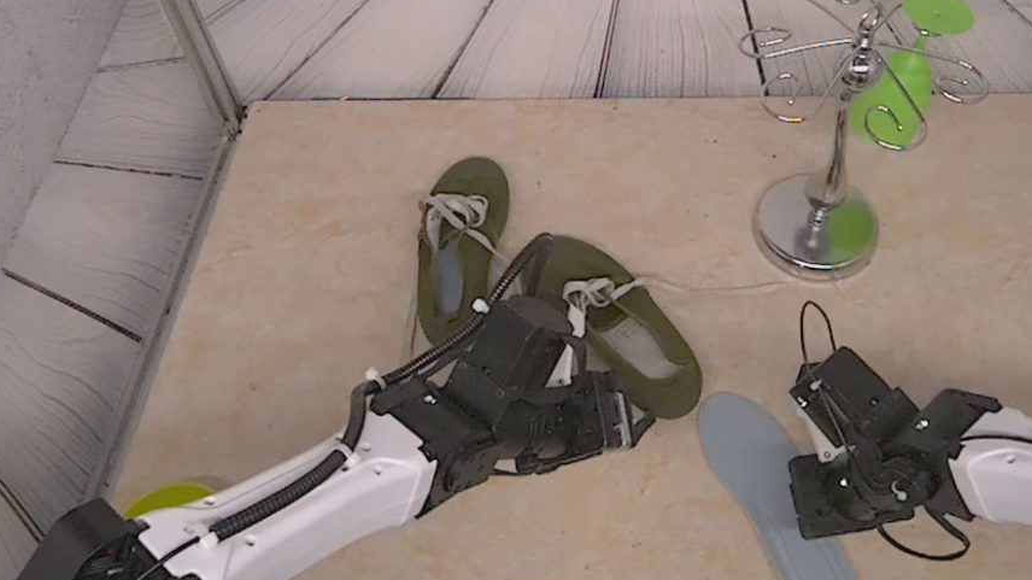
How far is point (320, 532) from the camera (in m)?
0.52
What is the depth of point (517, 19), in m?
1.17
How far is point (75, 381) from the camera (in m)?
0.92
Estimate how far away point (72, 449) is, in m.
0.92
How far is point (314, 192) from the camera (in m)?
1.14
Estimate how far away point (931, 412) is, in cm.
65.8
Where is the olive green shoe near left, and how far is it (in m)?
(459, 221), 1.024 m
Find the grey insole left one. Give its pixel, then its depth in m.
(750, 452), 0.922 m
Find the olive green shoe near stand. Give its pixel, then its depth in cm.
(611, 310), 95.3 cm
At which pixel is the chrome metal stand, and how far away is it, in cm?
(825, 222), 107.8 cm
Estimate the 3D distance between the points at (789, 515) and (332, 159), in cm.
71.1
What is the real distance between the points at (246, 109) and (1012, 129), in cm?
104.1
